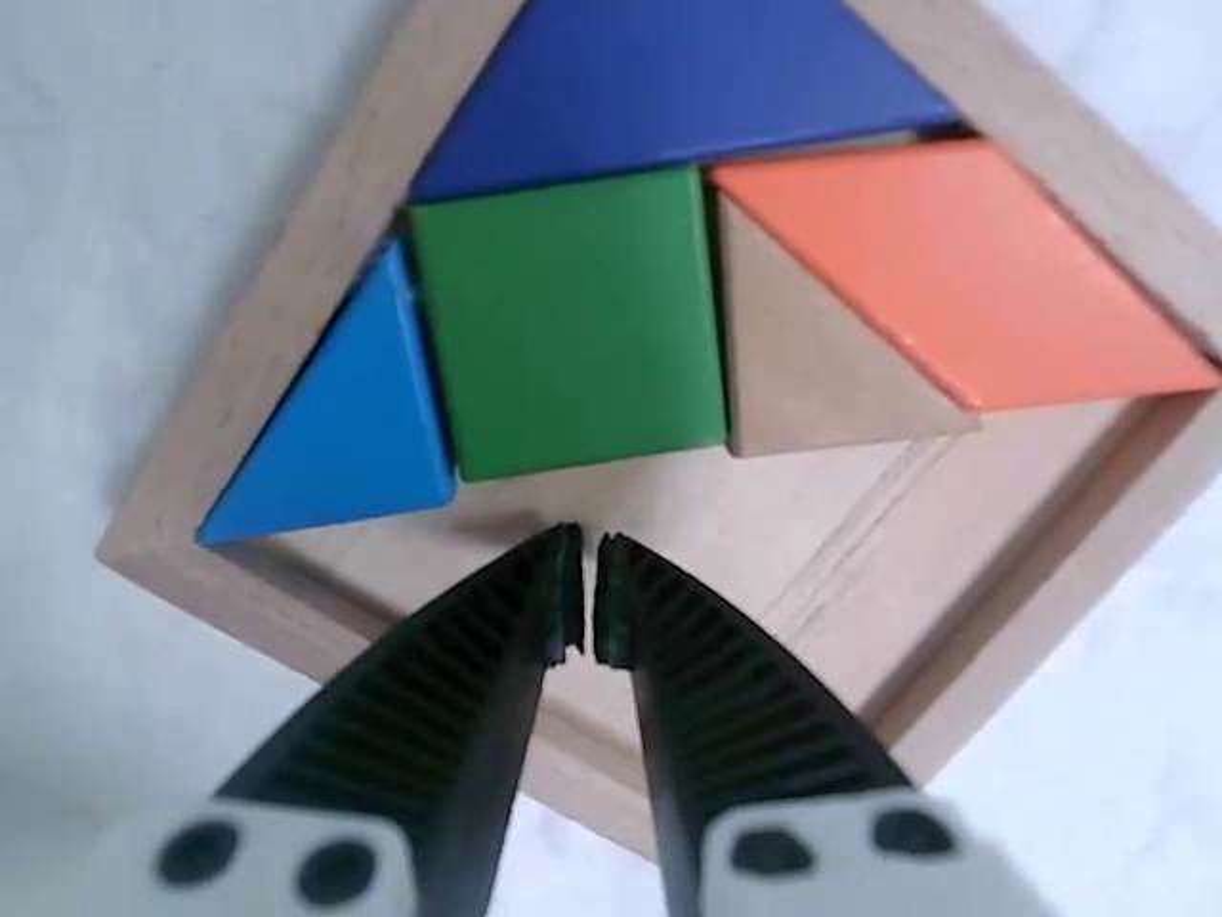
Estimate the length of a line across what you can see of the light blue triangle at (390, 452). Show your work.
Real size ≈ 2.5 cm
Edge pixels: (293, 389), (453, 493)
Size in pixels = √((453 − 293)² + (493 − 389)²) = 191 px
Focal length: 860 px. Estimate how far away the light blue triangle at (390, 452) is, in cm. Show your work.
Distance from the camera = focal length × real size ÷ size in pixels = 860 × 2.5 ÷ 191 = 11.3 cm
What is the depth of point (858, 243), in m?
0.111
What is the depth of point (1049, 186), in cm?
11.1
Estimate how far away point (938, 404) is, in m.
0.117
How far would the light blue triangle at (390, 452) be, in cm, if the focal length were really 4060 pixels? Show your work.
Distance from the camera = focal length × real size ÷ size in pixels = 4060 × 2.5 ÷ 191 = 53.1 cm
